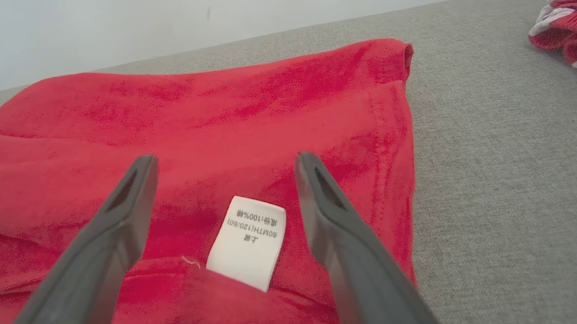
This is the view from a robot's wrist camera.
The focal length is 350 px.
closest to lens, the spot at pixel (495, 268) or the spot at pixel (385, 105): the spot at pixel (495, 268)
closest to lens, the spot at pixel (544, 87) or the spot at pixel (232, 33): the spot at pixel (544, 87)
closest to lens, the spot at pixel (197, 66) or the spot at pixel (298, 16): the spot at pixel (197, 66)
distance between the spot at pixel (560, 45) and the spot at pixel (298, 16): 0.370 metres
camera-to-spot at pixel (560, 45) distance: 0.250 metres
